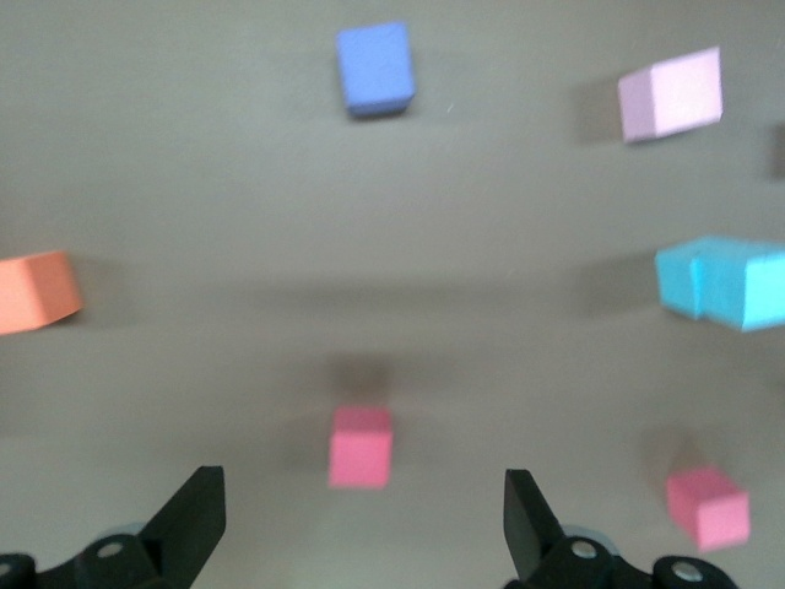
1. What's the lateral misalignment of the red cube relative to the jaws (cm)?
2.6 left
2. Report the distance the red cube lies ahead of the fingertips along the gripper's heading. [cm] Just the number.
30.9
